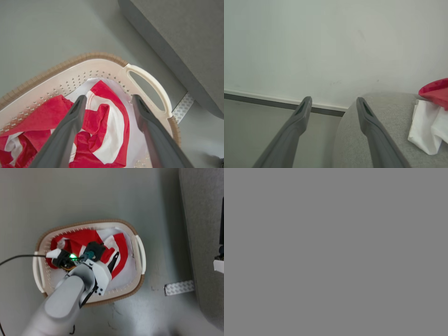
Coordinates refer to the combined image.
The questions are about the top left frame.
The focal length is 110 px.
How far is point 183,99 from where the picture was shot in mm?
395

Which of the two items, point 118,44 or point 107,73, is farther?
point 118,44

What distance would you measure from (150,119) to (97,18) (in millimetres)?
421

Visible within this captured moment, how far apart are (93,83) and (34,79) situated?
0.120 meters

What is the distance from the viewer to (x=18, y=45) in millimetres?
297

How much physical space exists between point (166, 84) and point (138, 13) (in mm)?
238

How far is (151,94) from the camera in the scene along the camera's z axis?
37.3cm

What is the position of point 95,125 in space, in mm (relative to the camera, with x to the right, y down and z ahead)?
(-27, 68, 183)

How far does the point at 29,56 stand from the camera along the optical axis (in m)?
0.298

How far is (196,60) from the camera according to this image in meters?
0.270

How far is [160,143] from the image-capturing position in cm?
6.1

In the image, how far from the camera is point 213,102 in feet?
0.979

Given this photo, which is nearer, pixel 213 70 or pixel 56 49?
pixel 213 70

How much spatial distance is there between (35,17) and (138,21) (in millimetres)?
305

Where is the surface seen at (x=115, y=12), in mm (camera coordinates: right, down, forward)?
(13, -268, 433)

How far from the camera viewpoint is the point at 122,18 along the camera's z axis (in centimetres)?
43.5

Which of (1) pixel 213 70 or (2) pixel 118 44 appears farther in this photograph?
(2) pixel 118 44
